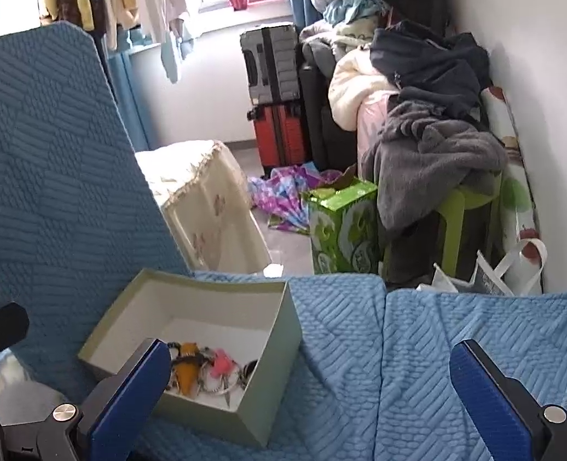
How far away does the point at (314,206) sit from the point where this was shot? Depth: 919mm.
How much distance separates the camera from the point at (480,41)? 942mm from the camera.
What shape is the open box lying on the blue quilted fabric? Rectangular
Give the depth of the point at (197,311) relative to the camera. Somewhere near 499mm.
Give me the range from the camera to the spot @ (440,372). 368mm.
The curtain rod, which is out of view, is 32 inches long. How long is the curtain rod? The curtain rod is 32 inches long.
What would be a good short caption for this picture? A cluttered room with an open box of small items
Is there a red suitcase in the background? Yes, a red suitcase stands on the floor in the background.
